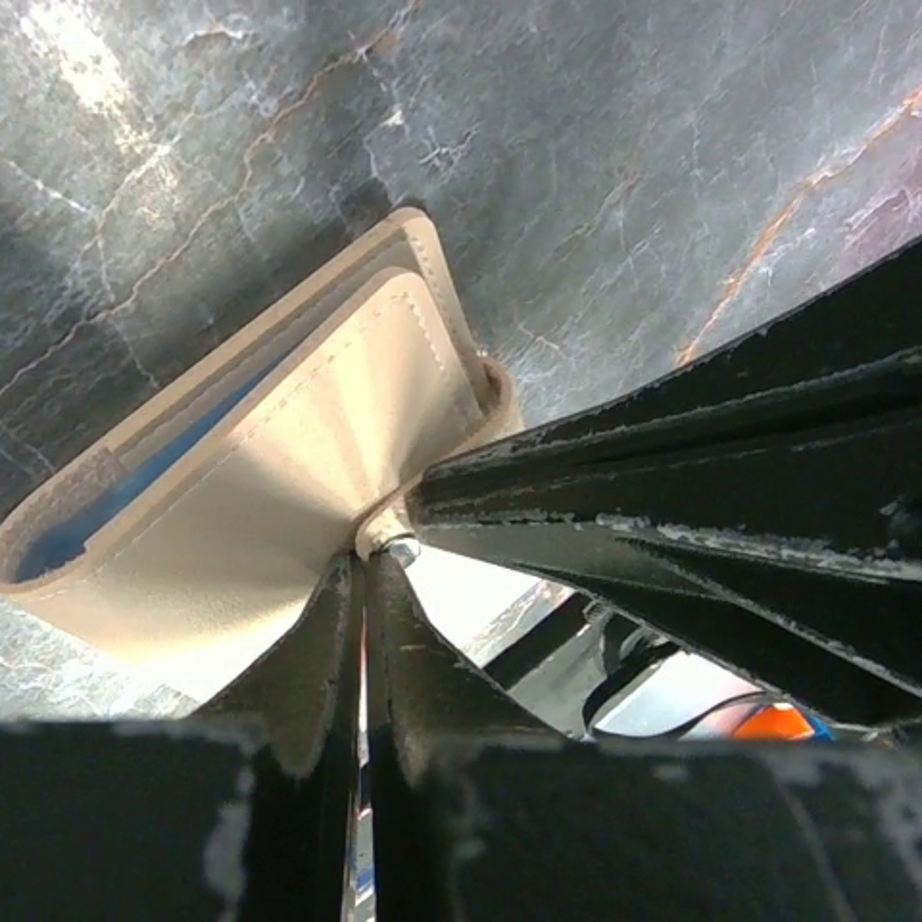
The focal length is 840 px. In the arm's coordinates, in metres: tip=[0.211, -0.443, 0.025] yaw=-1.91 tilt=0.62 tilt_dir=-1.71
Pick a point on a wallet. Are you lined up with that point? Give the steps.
Wallet: at (162, 552)
Spot straight below the gripper: (315, 510)
Error right in the image ~ -0.035 m
Error up in the image ~ 0.026 m, after correcting for the viewing angle (in raw pixels, the point is below the landing spot)
Image right, in the arm's axes = (cos(yaw), sin(yaw)) = (cos(-1.91), sin(-1.91)) = (-0.333, -0.943)
Image up, in the arm's axes = (-sin(yaw), cos(yaw)) = (0.943, -0.333)
Move = error right * image right + error up * image up = -0.035 * (-0.333, -0.943) + 0.026 * (0.943, -0.333) = (0.036, 0.024) m
Goal = tip + move = (0.211, -0.443) + (0.036, 0.024) = (0.247, -0.419) m
Distance to move = sqrt(0.036**2 + 0.024**2) = 0.043 m
Lined up (within 0.02 m)? 0.043 >= 0.02, so no
